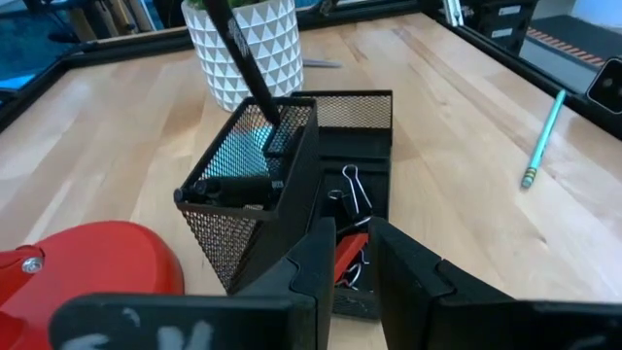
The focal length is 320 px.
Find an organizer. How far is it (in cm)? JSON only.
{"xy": [247, 228], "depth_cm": 15.6}
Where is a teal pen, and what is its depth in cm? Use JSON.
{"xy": [542, 140], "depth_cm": 30.0}
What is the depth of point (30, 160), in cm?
37.1
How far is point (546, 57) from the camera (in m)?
1.695
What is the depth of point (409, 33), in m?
0.559
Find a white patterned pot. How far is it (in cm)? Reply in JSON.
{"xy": [266, 18], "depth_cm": 33.7}
